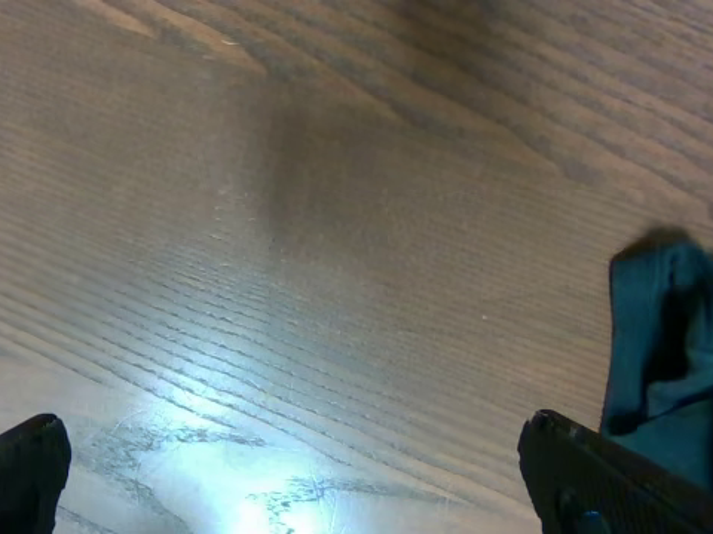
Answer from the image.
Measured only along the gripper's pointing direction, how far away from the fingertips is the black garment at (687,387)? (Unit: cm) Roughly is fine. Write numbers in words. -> thirteen centimetres
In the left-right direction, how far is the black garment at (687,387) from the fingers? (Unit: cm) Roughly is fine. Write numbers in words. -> right: twenty-one centimetres
